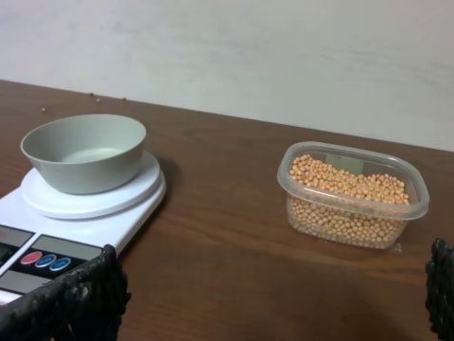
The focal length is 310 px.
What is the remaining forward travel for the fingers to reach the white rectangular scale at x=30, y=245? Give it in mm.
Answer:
Looks like 154 millimetres.
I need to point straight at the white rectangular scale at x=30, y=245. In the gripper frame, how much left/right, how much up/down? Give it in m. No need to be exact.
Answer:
You'd move 0.22 metres to the left and 0.11 metres down.
